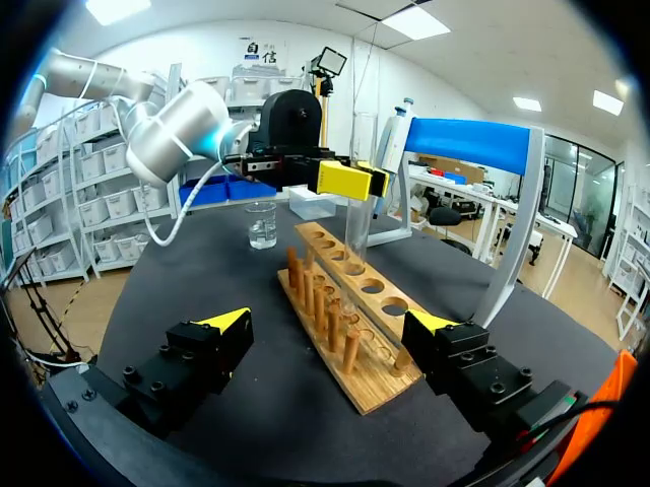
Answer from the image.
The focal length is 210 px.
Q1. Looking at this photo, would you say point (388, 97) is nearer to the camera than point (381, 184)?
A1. no

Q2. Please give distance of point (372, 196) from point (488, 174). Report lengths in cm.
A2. 602.8 centimetres

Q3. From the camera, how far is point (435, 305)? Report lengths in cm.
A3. 27.3 centimetres

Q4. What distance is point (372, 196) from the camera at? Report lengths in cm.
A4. 18.0 centimetres

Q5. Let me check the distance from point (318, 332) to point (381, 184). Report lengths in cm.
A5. 16.4 centimetres

